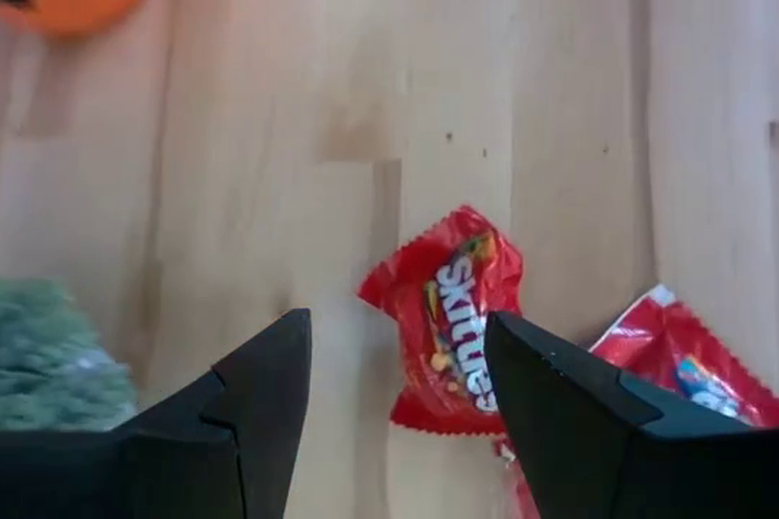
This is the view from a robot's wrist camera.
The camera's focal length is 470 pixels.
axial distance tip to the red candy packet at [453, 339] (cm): 4
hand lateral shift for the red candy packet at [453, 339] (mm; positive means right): +18
